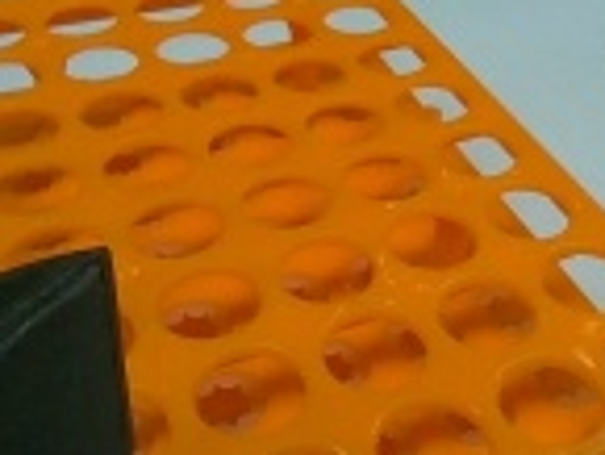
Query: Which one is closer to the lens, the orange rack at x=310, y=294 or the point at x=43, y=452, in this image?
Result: the point at x=43, y=452
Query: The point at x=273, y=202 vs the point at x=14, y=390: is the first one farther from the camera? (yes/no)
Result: yes
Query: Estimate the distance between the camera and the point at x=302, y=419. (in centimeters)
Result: 14.9 cm
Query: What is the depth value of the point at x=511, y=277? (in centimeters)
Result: 17.2 cm
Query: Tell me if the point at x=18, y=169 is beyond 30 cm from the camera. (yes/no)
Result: no
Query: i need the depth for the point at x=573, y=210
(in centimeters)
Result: 18.8 cm
